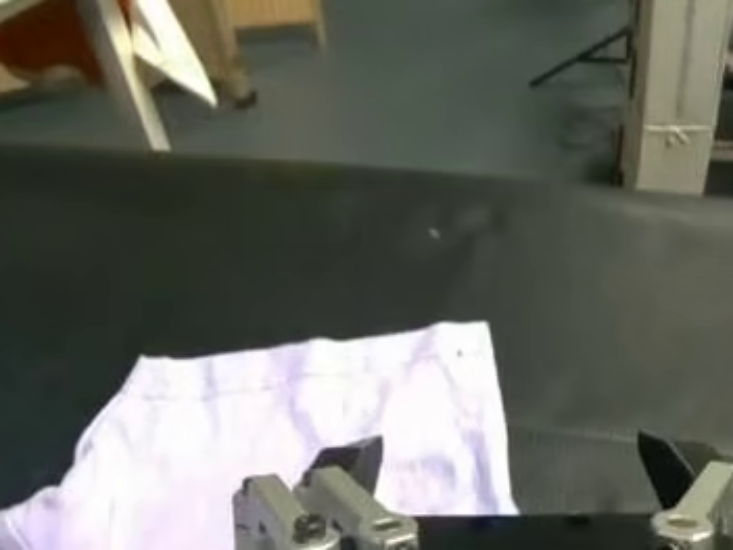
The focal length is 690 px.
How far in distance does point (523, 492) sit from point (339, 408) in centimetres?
8.1

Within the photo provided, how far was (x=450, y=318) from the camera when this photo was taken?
308mm

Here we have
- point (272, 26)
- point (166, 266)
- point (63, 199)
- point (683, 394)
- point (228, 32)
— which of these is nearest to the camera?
point (683, 394)

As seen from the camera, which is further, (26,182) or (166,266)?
(26,182)

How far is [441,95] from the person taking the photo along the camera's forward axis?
2268mm

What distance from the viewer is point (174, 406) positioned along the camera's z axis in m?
0.29

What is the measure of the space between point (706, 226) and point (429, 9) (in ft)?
9.02

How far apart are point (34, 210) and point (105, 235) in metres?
0.06

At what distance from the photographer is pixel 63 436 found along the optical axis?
29.4cm

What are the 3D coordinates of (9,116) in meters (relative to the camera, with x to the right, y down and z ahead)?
(-1.104, -0.497, 2.373)

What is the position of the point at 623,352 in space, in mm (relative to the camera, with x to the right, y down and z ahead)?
(108, 32, 276)

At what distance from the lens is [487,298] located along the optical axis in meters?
0.31

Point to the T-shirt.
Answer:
[312, 444]

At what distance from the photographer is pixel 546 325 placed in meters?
0.29

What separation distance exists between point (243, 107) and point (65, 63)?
3.836ft

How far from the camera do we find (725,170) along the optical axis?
1660 mm

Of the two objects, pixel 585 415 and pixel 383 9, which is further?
pixel 383 9

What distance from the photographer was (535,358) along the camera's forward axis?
28.1cm
